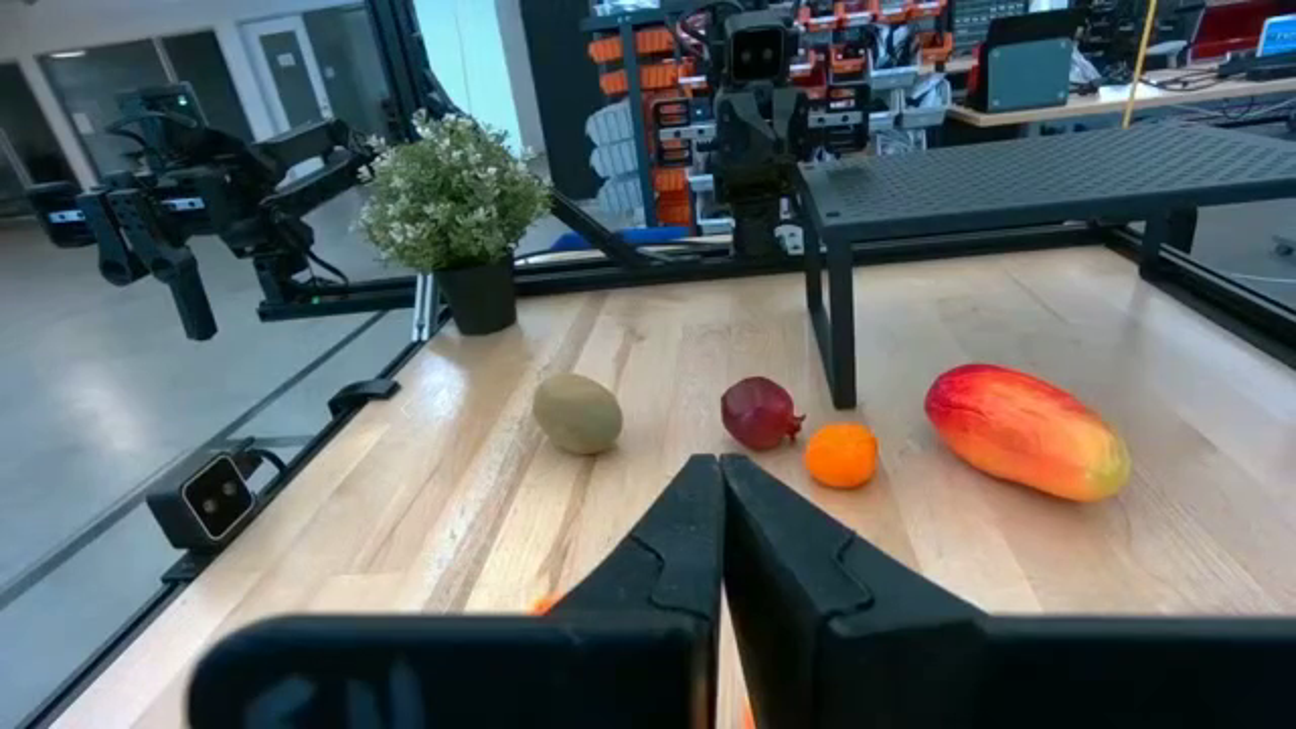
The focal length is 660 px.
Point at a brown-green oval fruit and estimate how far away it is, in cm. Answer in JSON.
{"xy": [574, 406], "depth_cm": 44.5}
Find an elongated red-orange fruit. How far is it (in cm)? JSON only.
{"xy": [1019, 428], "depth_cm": 35.1}
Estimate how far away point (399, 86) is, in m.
0.683
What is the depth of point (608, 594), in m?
0.061
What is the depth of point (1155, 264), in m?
0.594
